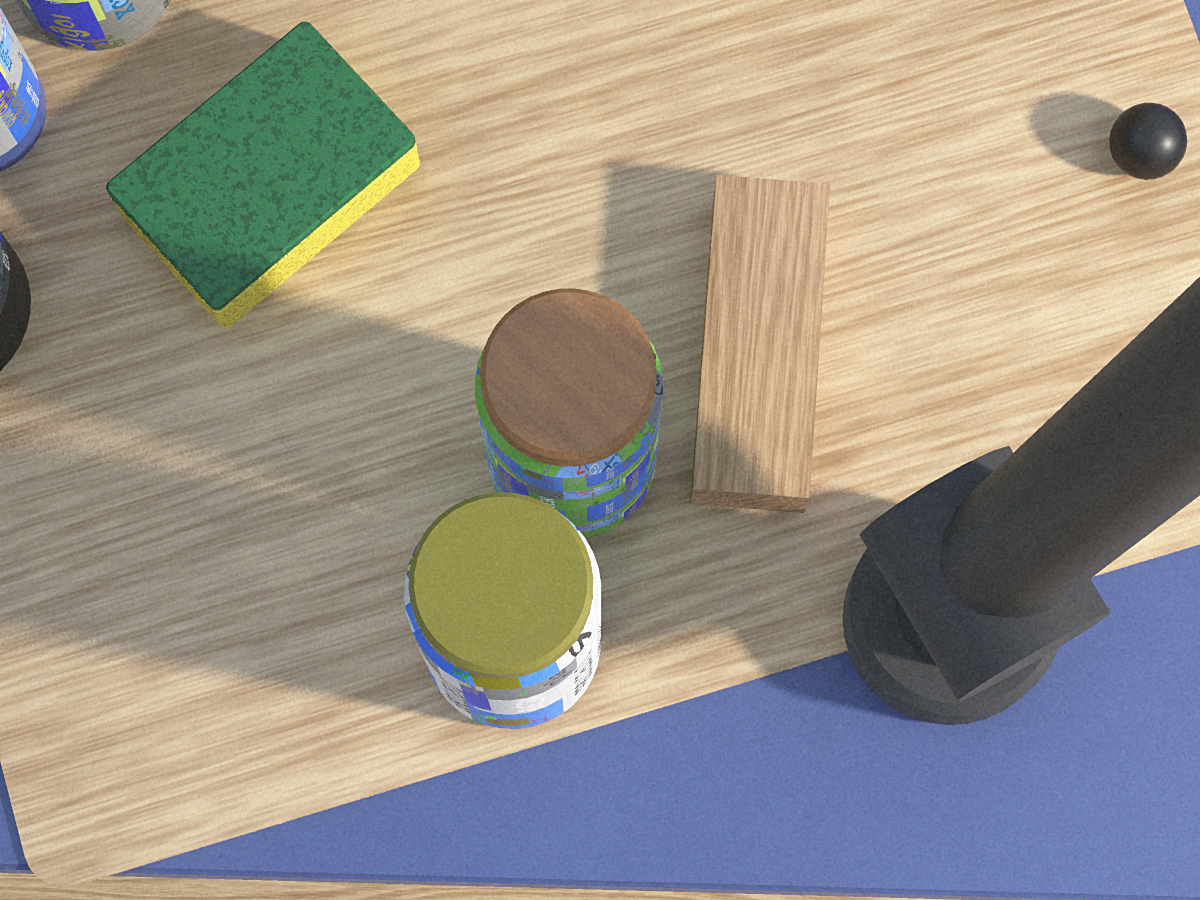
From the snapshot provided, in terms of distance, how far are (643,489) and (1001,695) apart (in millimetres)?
154

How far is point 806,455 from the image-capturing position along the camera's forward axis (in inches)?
40.46

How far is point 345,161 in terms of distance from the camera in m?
1.049

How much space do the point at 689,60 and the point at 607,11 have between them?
0.039 meters

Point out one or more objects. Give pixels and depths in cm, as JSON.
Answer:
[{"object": "sponge", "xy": [265, 174], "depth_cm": 104.8}, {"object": "ball", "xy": [1148, 141], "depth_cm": 105.5}]

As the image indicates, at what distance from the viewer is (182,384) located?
1.063m

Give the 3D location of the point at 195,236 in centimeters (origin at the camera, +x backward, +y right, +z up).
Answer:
(-104.2, -15.5, 8.2)

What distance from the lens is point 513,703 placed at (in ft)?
3.131

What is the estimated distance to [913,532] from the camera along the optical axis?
3.013ft

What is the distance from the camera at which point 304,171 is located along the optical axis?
3.438 feet

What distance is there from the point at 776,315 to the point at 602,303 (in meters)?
0.131

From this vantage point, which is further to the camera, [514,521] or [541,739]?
[541,739]

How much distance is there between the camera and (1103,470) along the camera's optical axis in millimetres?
787

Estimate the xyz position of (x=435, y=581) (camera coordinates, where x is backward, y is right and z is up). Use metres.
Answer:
(-0.906, -0.055, -0.044)

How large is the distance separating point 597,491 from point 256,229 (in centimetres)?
18.3

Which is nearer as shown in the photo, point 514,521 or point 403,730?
point 514,521

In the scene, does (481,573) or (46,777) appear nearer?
(481,573)

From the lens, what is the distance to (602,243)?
1.076 meters
